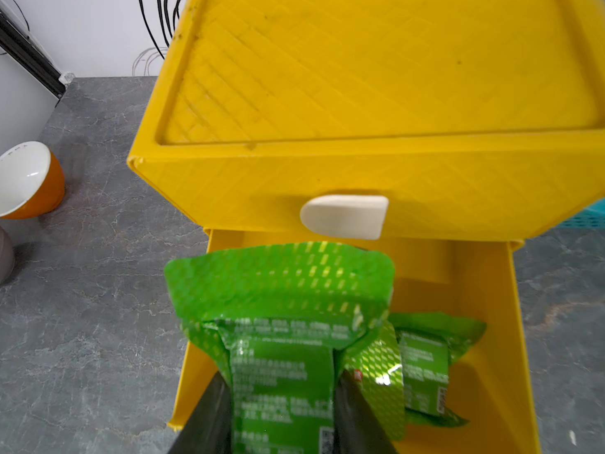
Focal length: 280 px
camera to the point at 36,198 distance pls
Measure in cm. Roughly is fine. 35
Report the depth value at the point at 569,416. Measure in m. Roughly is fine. 0.25
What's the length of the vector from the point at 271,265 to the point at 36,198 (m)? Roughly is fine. 0.46
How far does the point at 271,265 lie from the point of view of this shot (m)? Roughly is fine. 0.08
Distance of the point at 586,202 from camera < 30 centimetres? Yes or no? Yes.
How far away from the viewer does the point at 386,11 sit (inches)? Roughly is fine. 5
